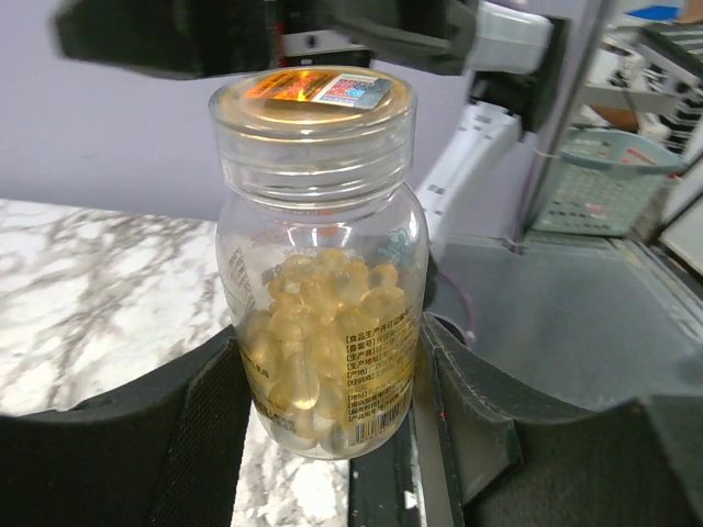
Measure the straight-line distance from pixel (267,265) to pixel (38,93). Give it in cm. 82.6
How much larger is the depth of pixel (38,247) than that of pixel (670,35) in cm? 13.9
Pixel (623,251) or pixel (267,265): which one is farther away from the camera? pixel (623,251)
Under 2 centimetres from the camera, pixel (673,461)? no
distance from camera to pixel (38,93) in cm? 68.6
